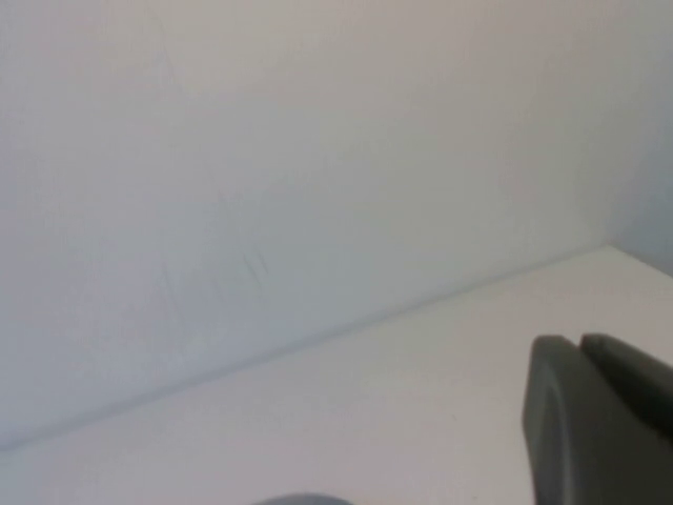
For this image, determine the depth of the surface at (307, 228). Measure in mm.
617

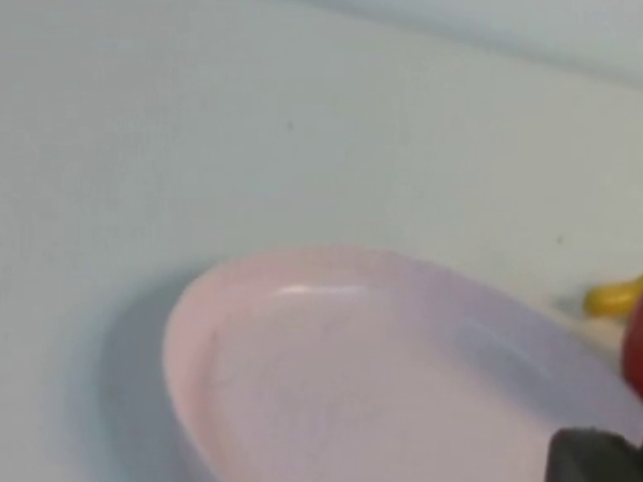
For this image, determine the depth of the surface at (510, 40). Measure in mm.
791

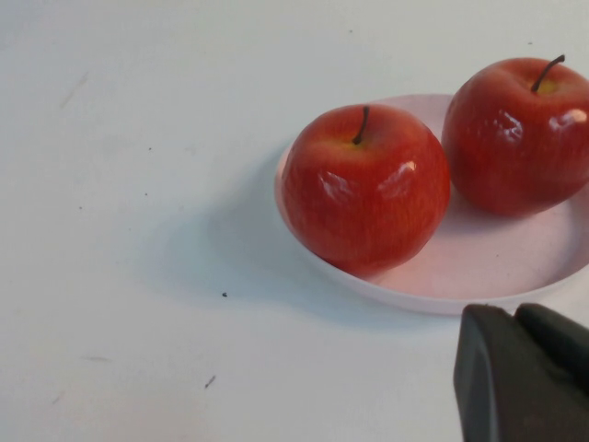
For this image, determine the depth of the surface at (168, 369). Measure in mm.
258

